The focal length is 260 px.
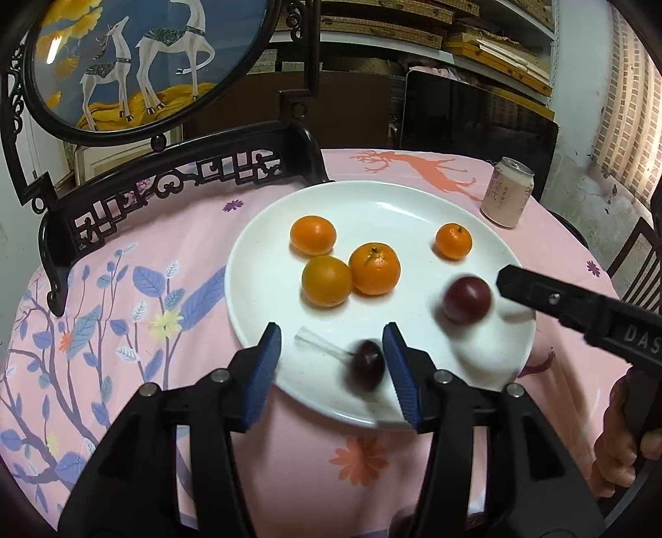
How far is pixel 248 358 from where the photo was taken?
0.291 feet

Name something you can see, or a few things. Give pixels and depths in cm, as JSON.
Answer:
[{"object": "white plate", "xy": [248, 265], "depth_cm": 19.4}, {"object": "small dark plum", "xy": [366, 364], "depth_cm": 13.2}]

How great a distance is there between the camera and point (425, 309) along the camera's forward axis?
195 mm

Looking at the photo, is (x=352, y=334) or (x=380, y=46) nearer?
(x=352, y=334)

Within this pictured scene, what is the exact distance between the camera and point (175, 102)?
0.193 m

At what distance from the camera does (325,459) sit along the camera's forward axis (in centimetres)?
11.6

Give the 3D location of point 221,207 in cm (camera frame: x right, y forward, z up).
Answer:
(-13.7, 29.4, 6.8)

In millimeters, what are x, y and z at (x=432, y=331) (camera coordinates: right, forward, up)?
(78, 180, -53)

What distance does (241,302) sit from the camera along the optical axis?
163 millimetres

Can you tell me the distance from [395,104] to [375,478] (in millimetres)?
1114

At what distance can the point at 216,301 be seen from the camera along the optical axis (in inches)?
7.34

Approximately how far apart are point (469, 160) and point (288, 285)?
52.0 cm

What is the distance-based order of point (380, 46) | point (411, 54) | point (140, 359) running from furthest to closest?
point (411, 54) → point (380, 46) → point (140, 359)

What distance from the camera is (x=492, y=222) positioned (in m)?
0.313

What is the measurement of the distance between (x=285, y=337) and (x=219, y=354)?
49mm

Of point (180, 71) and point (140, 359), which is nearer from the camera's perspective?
point (140, 359)

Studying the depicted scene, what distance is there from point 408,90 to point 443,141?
0.270 meters

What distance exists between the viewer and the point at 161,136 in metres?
0.207
